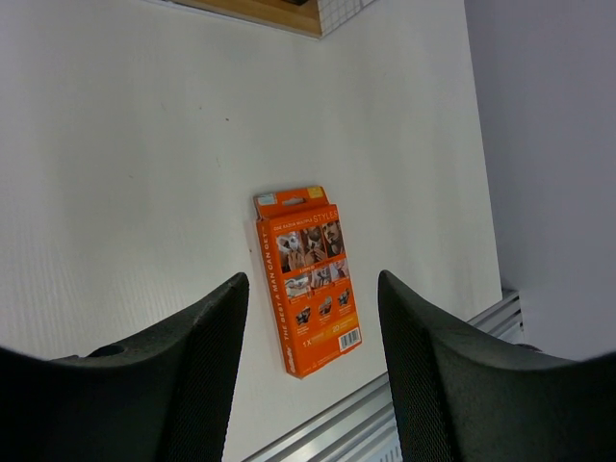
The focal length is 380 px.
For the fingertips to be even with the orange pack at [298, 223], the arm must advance 18.7 cm.
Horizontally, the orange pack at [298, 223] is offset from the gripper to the left.
